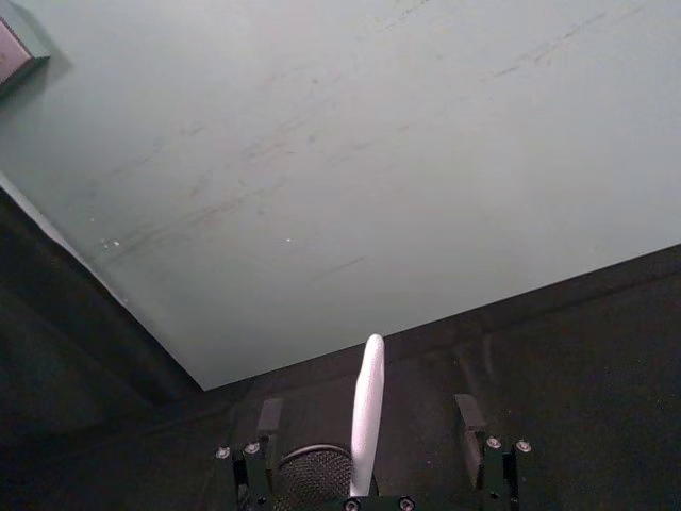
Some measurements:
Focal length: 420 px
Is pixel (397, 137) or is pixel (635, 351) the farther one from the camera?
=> Pixel (397, 137) is more distant.
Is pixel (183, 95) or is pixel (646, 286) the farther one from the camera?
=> Pixel (183, 95) is more distant.
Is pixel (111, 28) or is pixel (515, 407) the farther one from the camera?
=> Pixel (111, 28) is more distant.
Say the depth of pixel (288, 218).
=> 75.3 cm, roughly.
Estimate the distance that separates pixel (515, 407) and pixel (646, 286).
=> About 15.0 cm apart.
